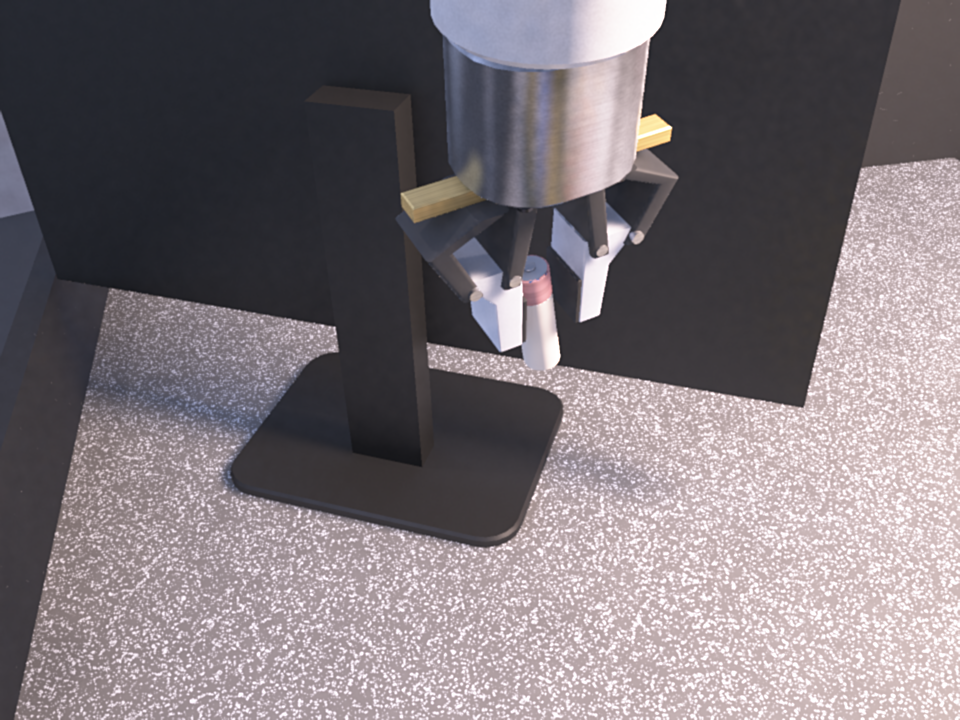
I want the one farther from the camera, the monitor at pixel x=230, y=219 or the battery at pixel x=539, y=316. monitor
What's the depth of pixel x=113, y=286 in this frame, in inches? No need to be exact. Digits only. 28
What's the depth to pixel x=405, y=527, in inches? No need to be exact. Digits only. 26
So how far is pixel x=834, y=191 from pixel x=283, y=459, in inches? No need to be exact. Digits only. 16
How far is it from the battery at pixel x=539, y=316 over to the monitor at pixel x=230, y=219, in inches? No need to be exact. Digits only. 14
If I'm looking through this camera, how far away is pixel x=283, y=459, in inches? No need to be exact. Digits only. 28
What's the spatial distance between pixel x=189, y=84 and pixel x=113, y=286, in inches? No need to be exact. Digits only. 8
Which one's nearer, pixel x=834, y=191 or pixel x=269, y=198? pixel x=834, y=191
